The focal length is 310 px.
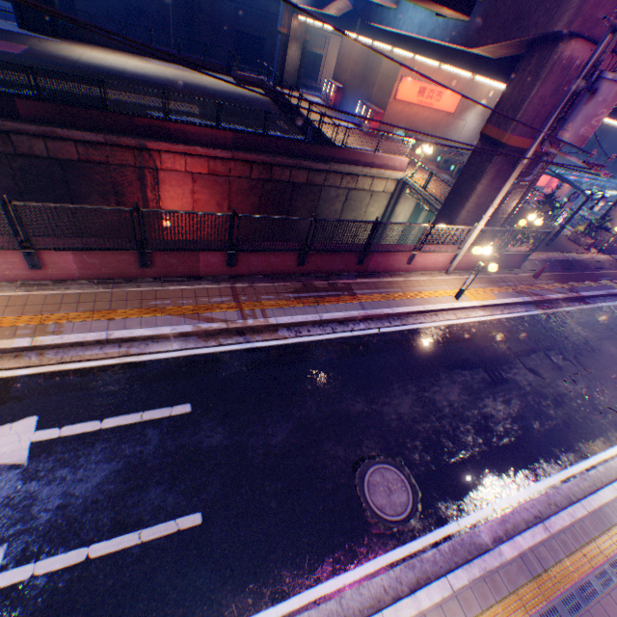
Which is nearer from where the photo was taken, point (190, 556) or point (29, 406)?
point (190, 556)

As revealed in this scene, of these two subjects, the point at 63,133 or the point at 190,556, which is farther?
the point at 63,133

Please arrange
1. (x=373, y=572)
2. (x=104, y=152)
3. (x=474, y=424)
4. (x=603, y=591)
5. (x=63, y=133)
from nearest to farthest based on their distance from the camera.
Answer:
(x=373, y=572) < (x=603, y=591) < (x=474, y=424) < (x=63, y=133) < (x=104, y=152)

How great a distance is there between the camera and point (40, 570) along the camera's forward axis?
446 cm

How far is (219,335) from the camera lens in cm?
826

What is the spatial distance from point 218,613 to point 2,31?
39201 millimetres

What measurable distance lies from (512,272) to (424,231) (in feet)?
22.4

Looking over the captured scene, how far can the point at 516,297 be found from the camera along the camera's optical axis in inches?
522

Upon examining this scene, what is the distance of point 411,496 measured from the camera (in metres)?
6.45

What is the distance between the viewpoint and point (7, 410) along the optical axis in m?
5.82

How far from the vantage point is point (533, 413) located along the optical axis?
8961mm

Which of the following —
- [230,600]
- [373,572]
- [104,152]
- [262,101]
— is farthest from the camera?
[262,101]

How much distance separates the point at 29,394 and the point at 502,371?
12.4 meters

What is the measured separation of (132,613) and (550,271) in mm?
20147

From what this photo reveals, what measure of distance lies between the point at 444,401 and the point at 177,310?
767 cm

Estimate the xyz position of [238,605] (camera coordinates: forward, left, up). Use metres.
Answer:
(4.68, 1.06, -4.52)

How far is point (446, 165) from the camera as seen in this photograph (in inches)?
984

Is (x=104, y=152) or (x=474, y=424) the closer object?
(x=474, y=424)

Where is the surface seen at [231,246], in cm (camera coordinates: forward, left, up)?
(897, 223, 181)

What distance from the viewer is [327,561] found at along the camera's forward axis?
5.33m

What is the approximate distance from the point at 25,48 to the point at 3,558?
32.2m

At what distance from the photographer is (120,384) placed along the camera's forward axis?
6.69 m

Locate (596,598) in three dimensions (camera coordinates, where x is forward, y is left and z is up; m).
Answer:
(5.72, -5.34, -5.37)
